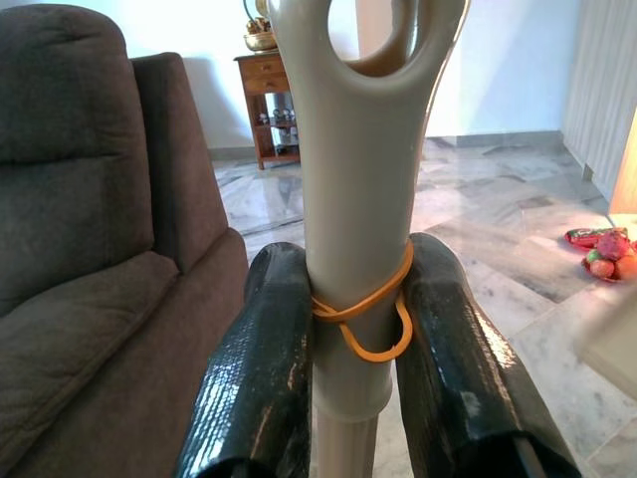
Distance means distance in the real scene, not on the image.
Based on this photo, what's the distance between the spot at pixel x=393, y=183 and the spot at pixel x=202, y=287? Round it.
31 inches
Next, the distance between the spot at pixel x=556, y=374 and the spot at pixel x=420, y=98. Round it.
44 inches
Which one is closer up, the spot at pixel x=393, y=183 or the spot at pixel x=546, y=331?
the spot at pixel x=393, y=183
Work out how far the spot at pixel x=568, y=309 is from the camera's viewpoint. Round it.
45 inches
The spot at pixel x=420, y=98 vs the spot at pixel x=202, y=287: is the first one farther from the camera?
no
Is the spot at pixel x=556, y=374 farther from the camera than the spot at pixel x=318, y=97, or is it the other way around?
the spot at pixel x=556, y=374
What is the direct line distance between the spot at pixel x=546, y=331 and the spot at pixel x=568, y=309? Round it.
5 inches
